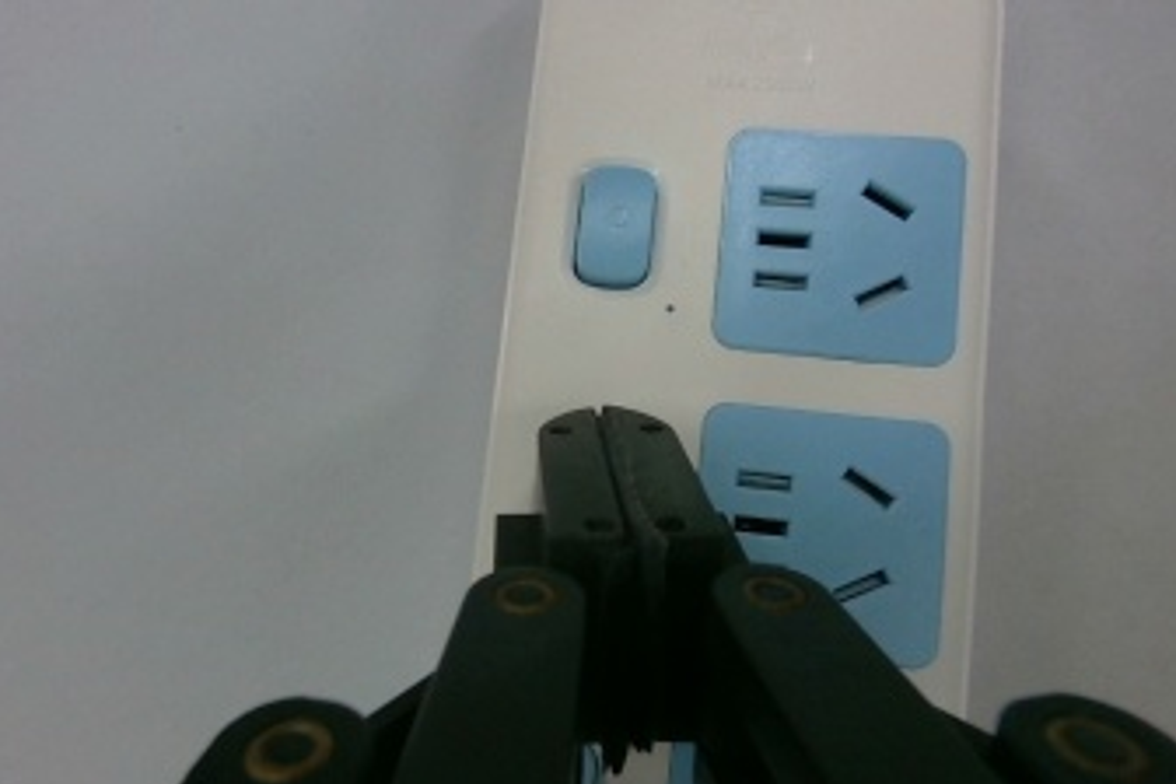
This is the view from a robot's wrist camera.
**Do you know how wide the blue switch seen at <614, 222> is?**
1.1 cm

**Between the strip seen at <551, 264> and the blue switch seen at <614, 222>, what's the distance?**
1.2 cm

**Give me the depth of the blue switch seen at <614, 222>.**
11.7 cm

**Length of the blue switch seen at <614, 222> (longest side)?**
1.9 cm

